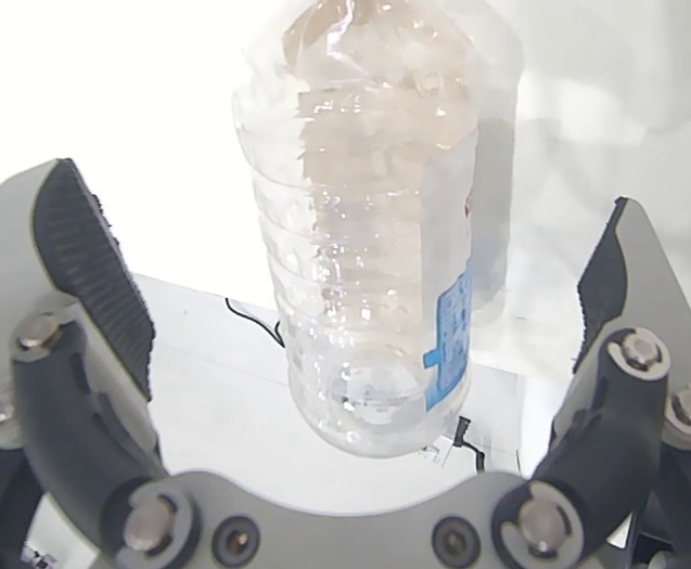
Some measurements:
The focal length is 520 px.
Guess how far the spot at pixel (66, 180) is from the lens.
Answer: 0.10 m from the camera.
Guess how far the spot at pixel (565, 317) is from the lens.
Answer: 0.20 m from the camera.
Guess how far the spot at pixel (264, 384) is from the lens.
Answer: 1.56 m from the camera.
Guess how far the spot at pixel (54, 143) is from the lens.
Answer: 0.25 m from the camera.
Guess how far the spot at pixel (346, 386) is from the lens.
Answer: 0.18 m from the camera.
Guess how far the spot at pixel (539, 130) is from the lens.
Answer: 0.15 m from the camera.
